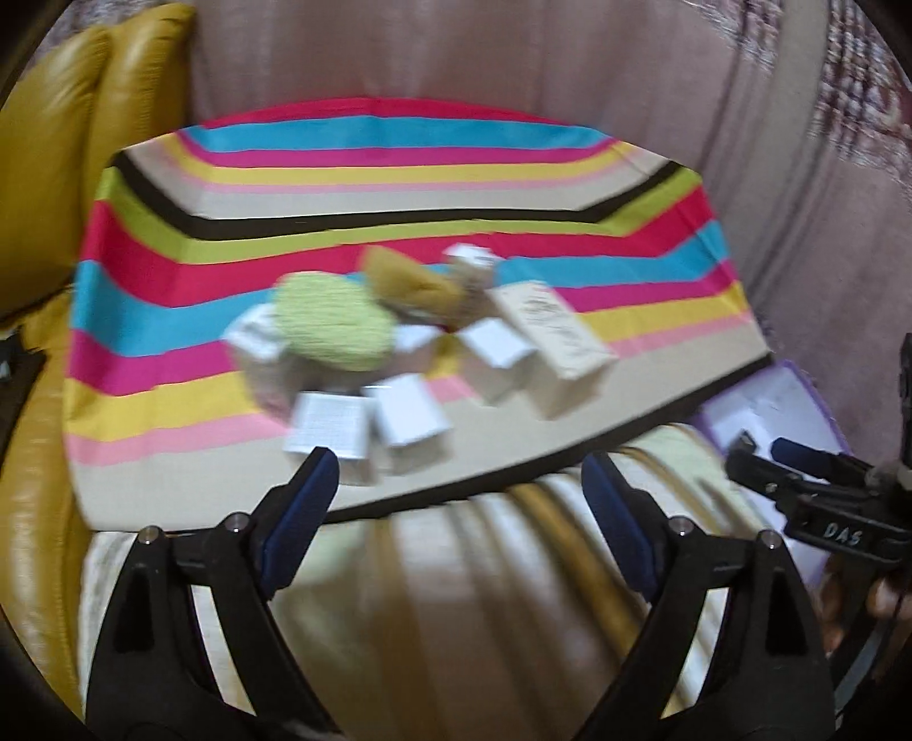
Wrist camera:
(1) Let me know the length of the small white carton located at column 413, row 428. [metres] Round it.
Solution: I'd put the small white carton located at column 413, row 428 at 0.06m.
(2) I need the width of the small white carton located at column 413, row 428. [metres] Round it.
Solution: About 0.04m across.
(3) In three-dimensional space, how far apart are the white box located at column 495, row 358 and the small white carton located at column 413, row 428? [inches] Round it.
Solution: ~3in
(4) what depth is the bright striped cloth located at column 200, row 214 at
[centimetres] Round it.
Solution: It's 34cm away.
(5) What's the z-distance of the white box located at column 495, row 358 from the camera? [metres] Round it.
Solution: It's roughly 0.23m from the lens.
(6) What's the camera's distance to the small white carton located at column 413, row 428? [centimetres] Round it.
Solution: Looks like 19cm.
